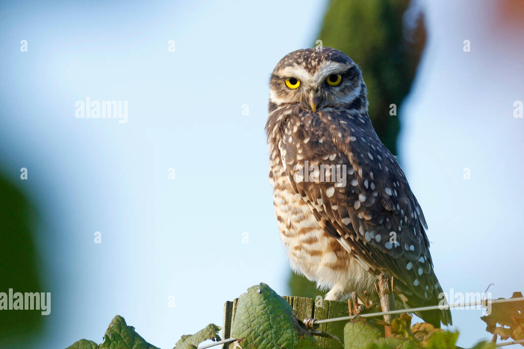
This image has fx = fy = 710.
Q: how far away is the burrowing owl located at (342, 187) from the camera in this shot
(in centimetres) Reply in plain English.
A: Close to 51.4 cm.
Q: Tell me how far into the scene pixel (306, 258) sits, measured from the camera. (in centimetres) Reply in plain English.
A: The camera is 53.4 cm from pixel (306, 258).
Q: From the camera, how far is pixel (294, 137), in centimetres? Reply in plain English.
A: That's 53.9 cm.
Q: Depth estimate for pixel (369, 191), please. (in centimetres) Reply in plain English.
A: About 52.2 cm.
Q: Guess how far pixel (348, 91) is from the lens. (in centimetres) Reply in plain English.
A: Somewhere near 59.0 cm.
